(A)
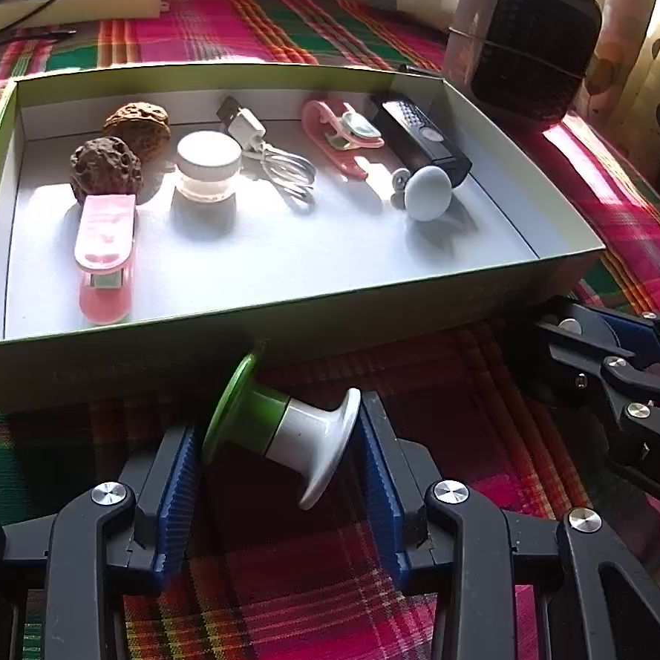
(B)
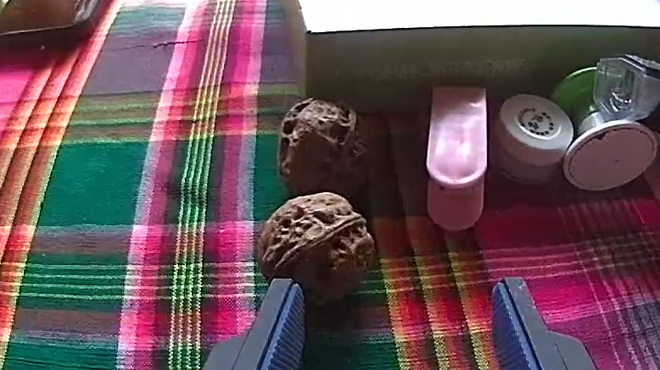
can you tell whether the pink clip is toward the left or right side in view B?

Right

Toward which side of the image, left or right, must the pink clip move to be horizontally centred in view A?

Right

